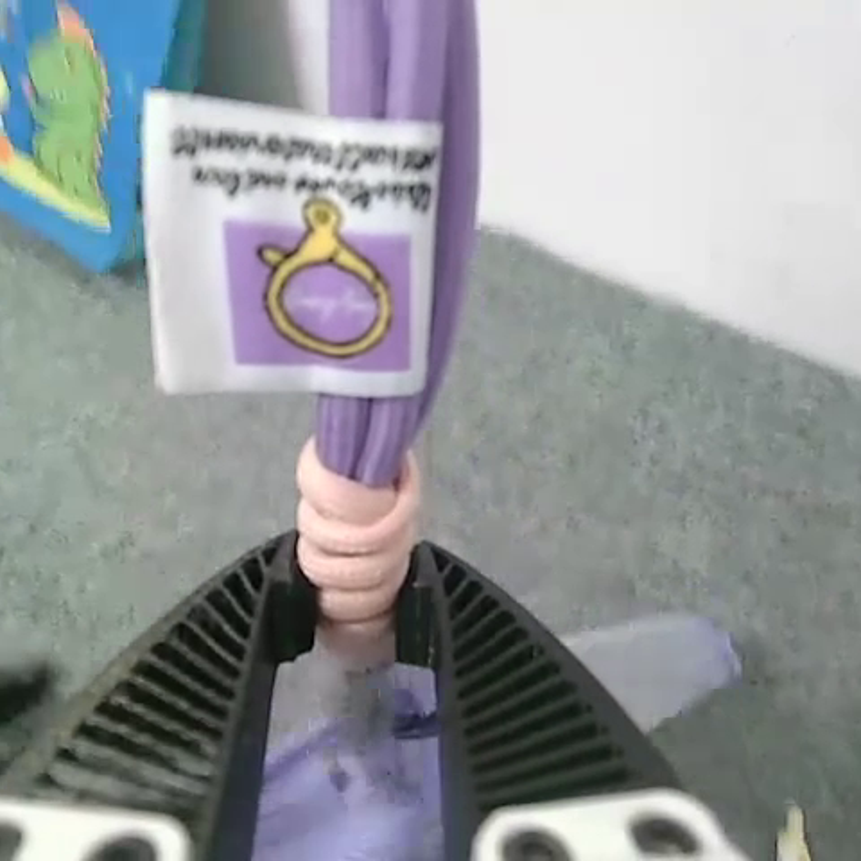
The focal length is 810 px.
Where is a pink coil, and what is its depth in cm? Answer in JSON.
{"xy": [354, 521], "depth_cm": 10.3}
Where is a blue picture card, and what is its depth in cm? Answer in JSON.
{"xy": [63, 108], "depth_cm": 50.0}
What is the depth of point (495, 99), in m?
0.457
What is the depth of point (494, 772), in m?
0.084
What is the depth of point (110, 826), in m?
0.070
